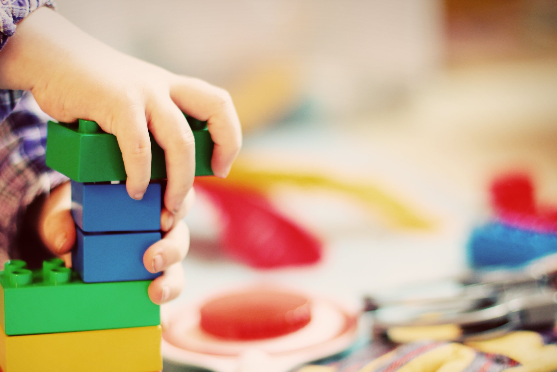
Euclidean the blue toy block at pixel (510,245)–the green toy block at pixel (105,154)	10.8 inches
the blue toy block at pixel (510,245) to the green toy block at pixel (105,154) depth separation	7.1 inches
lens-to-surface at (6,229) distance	16.6 inches
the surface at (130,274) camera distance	12.8 inches
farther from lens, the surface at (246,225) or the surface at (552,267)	The surface at (246,225)
